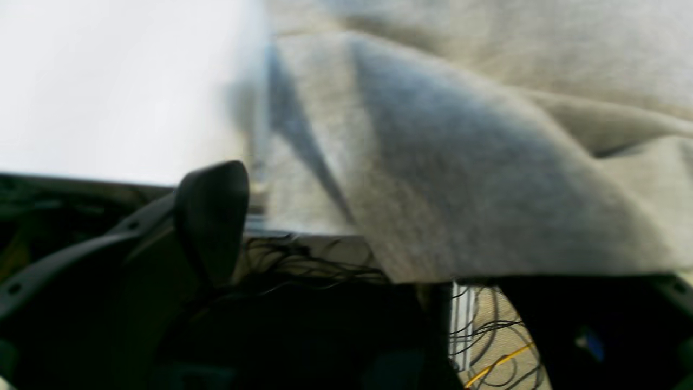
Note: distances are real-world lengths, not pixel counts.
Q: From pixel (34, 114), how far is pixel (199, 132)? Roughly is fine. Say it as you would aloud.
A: Ten centimetres.
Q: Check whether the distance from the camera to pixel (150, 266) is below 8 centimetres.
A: Yes.
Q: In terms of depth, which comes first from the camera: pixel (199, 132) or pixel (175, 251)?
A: Pixel (175, 251).
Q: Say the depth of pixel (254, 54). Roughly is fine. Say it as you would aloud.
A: Ten centimetres.
